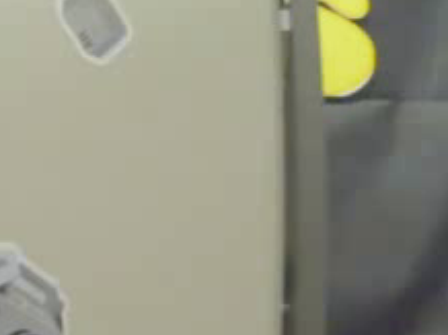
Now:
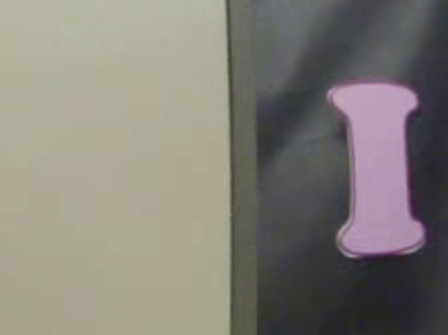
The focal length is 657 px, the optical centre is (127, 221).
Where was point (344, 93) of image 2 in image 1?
out of view
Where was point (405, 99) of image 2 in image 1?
out of view
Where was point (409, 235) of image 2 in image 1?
out of view
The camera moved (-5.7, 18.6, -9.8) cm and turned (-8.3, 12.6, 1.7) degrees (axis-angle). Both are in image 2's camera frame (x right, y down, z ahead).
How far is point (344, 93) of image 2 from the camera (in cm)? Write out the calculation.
Same point in image 1: out of view, so can't triangulate
Depth by eye ~ 97.0 cm
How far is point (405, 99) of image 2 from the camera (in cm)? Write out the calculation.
Same point in image 1: out of view, so can't triangulate
Depth by eye ~ 97.0 cm
